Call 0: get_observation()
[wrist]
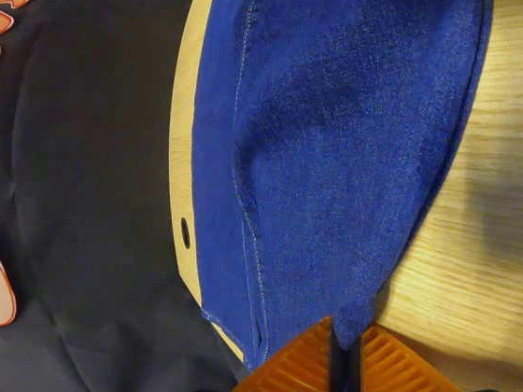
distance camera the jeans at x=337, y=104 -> 0.130 metres
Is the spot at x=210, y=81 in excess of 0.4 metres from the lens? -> no
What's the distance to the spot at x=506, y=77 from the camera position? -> 0.063 metres
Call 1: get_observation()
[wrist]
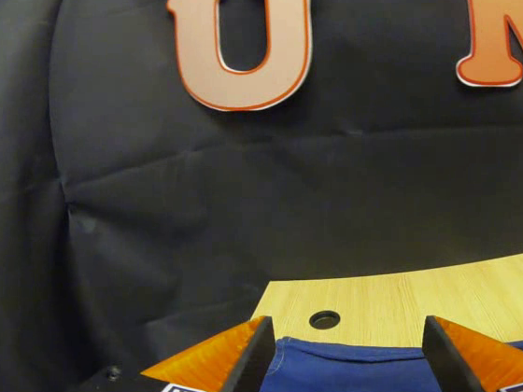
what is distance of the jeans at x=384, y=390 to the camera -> 0.304 metres
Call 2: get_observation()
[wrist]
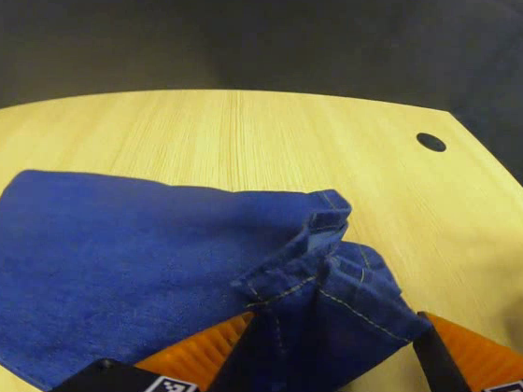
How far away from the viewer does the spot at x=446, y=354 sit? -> 0.084 metres
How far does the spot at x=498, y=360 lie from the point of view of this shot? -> 0.067 metres
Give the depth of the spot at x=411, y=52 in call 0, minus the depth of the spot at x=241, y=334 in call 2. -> -0.034 metres
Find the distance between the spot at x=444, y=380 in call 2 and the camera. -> 0.075 metres
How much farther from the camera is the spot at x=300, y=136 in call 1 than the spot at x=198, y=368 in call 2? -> 0.418 metres
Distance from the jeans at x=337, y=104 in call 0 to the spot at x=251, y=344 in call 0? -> 0.273 metres
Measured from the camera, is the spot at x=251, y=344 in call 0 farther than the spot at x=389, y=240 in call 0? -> yes
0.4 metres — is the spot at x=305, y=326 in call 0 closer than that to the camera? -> yes
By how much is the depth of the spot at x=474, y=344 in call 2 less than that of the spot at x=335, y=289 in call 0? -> 0.066 metres
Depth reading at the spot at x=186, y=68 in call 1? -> 0.515 metres
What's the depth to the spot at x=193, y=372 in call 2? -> 0.091 metres
